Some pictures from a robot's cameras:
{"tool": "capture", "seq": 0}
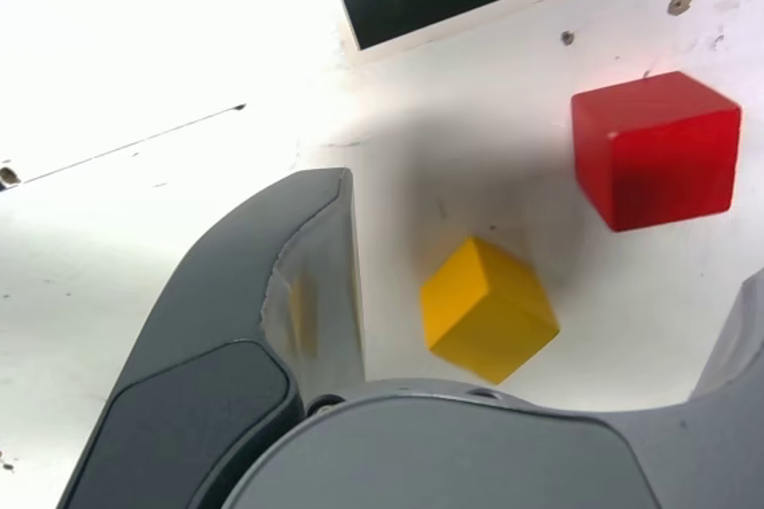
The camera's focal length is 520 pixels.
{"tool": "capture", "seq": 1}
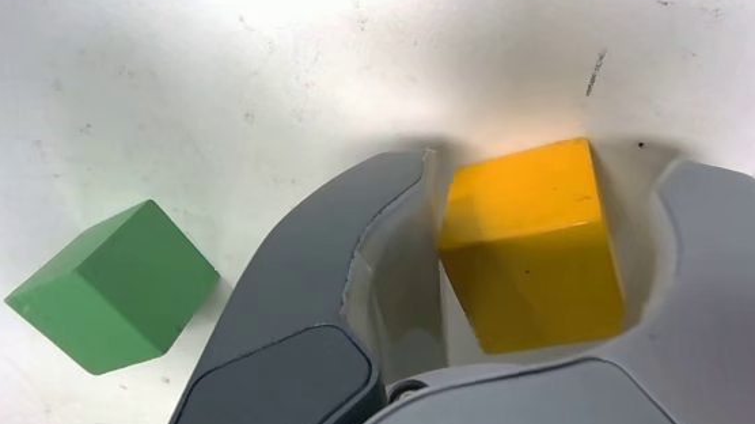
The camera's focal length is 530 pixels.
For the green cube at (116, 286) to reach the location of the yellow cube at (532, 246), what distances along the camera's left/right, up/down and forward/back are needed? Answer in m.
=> right by 0.123, up by 0.016 and back by 0.047
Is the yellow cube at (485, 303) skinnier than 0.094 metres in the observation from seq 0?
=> yep
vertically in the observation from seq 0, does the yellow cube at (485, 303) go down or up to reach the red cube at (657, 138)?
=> up
